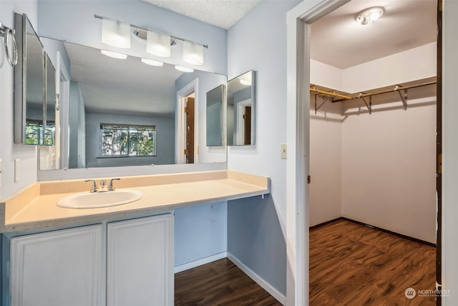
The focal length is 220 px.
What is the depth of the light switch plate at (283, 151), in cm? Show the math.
Edges: (283, 143), (283, 159)
Physical size ≈ 11.1 cm
Apparent size = 159 - 143 = 16 px
Depth = focal length · physical size / apparent size = 220 · 11.1 / 16 = 152.6 cm
